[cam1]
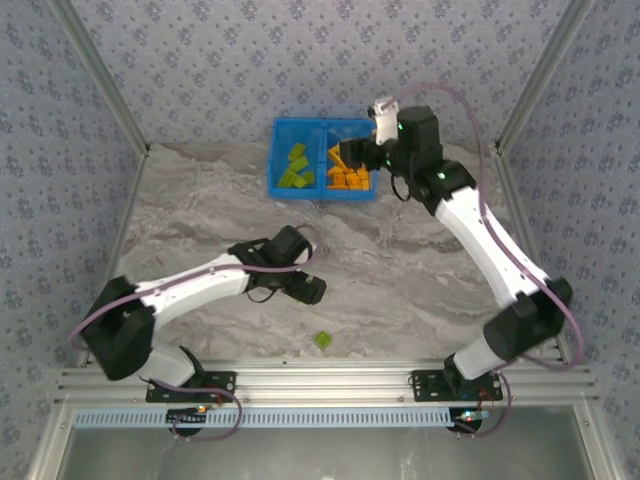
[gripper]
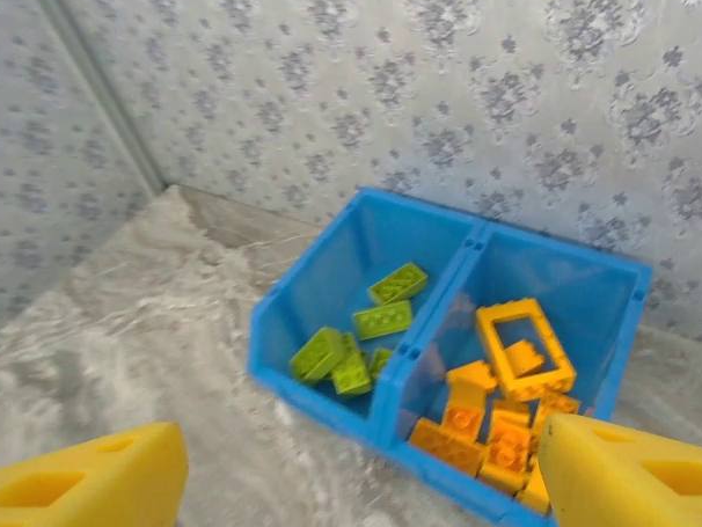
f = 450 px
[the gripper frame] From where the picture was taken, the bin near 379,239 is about 56.0 cm away.
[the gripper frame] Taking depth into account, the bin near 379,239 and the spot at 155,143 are 45.7 cm apart.
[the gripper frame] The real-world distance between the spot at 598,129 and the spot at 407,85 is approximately 17.9 cm.
